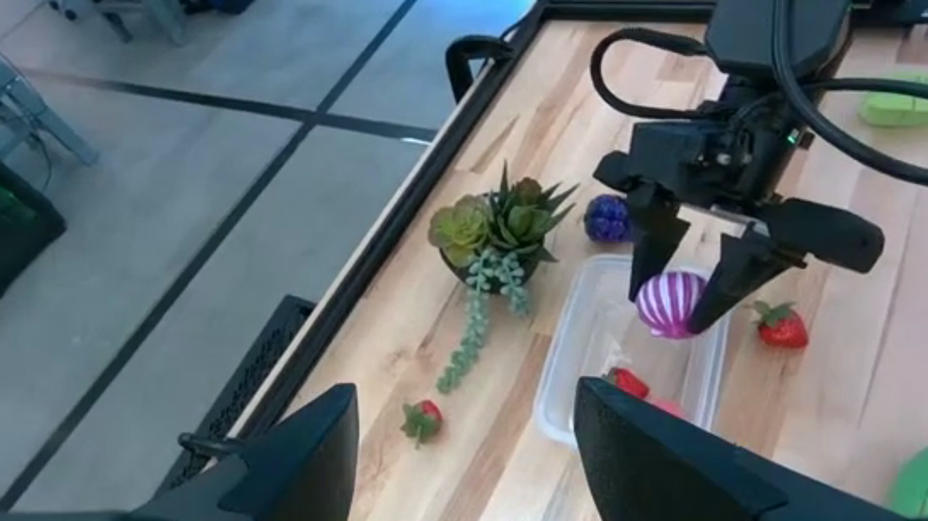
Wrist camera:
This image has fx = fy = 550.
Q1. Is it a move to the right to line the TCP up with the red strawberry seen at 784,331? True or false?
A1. true

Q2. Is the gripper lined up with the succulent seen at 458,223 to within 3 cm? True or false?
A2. false

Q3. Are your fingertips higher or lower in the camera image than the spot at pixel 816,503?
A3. higher

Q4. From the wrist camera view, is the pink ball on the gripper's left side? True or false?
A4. false

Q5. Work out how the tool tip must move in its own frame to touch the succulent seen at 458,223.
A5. right by 3.1 cm, then down by 4.6 cm, then forward by 41.5 cm

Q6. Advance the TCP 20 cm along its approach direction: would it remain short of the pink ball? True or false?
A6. true

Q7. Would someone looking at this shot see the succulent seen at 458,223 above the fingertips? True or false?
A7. true

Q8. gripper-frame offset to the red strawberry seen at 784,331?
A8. right by 27.9 cm, then down by 10.7 cm, then forward by 30.1 cm

